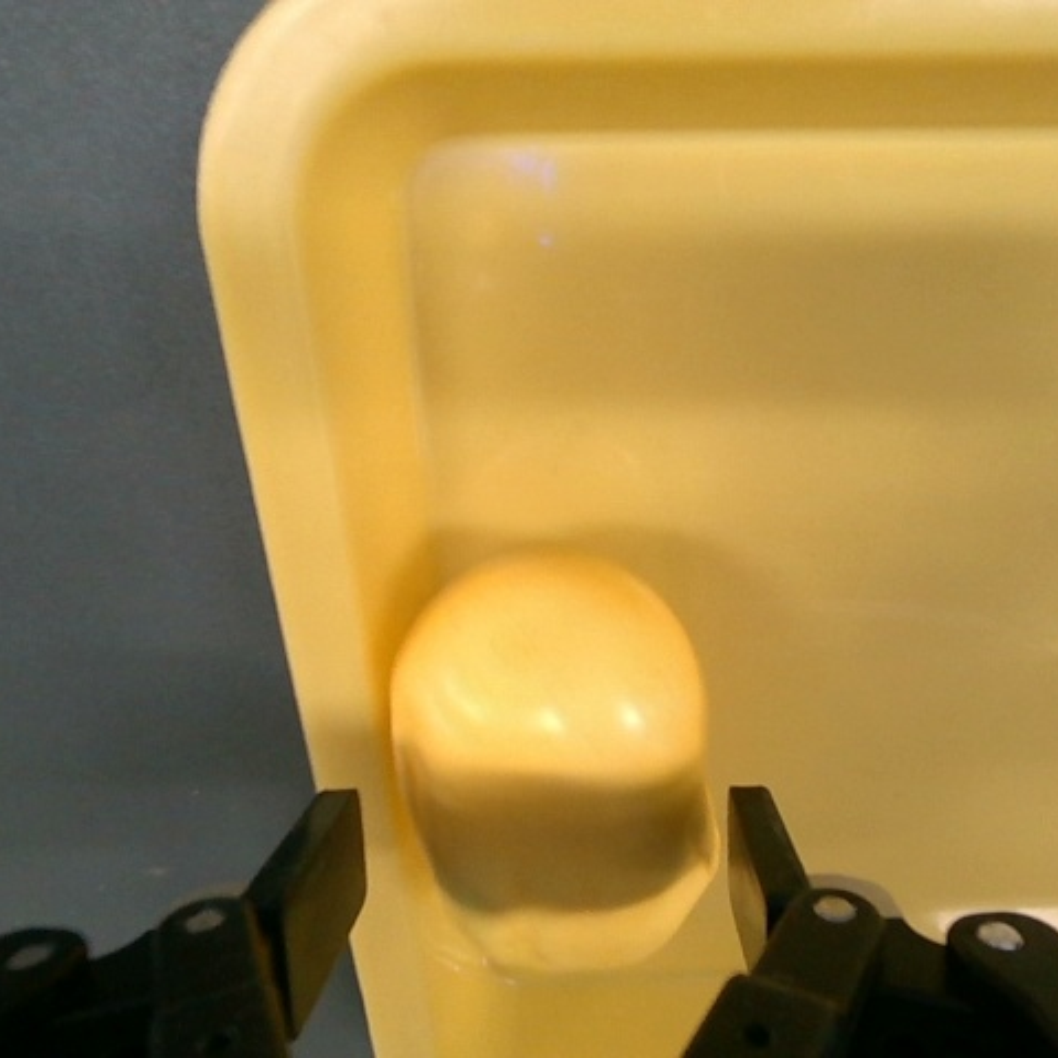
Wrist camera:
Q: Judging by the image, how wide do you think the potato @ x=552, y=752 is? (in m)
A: 0.056
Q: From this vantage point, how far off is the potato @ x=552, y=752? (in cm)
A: 14.1
